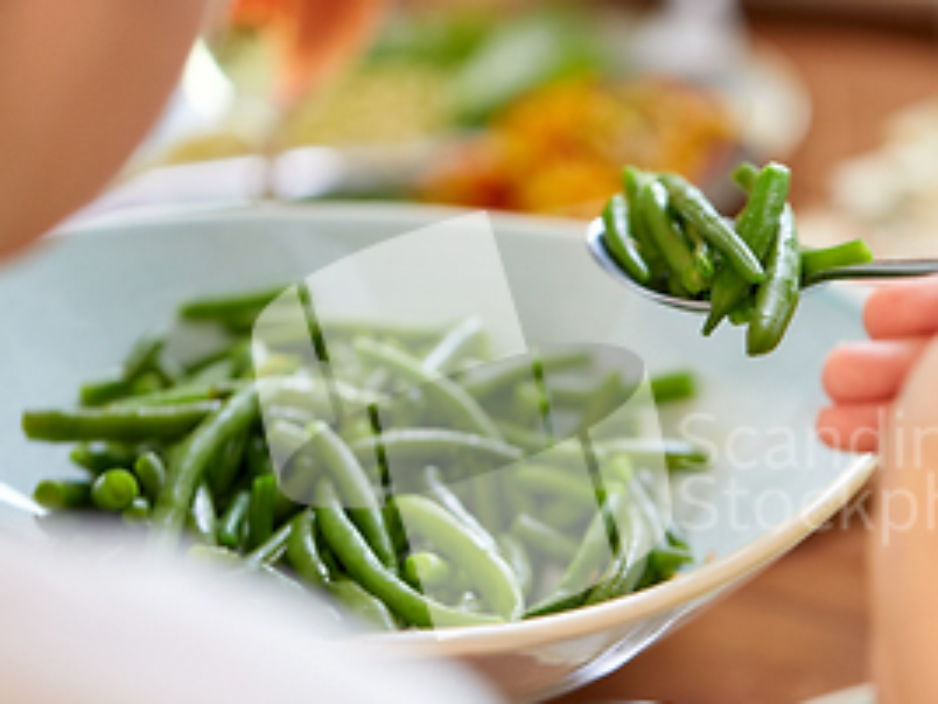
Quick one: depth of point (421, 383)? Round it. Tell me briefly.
The range from the camera to point (421, 383) is 76 centimetres.

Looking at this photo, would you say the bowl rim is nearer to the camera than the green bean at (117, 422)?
yep

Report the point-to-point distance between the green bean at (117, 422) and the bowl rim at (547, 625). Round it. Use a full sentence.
As the crow flies, the green bean at (117, 422) to the bowl rim at (547, 625) is 20 centimetres.

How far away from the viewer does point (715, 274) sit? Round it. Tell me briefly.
Looking through the camera, point (715, 274) is about 72 centimetres away.

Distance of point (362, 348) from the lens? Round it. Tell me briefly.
Along the camera's viewing axis, point (362, 348) is 77 centimetres out.

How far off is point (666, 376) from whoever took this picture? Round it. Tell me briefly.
From the lens, point (666, 376) is about 78 centimetres away.

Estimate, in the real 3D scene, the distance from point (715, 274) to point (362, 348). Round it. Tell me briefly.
Between point (715, 274) and point (362, 348), the distance is 12 centimetres.

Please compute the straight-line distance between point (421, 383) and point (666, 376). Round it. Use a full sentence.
The direct distance between point (421, 383) and point (666, 376) works out to 8 centimetres.

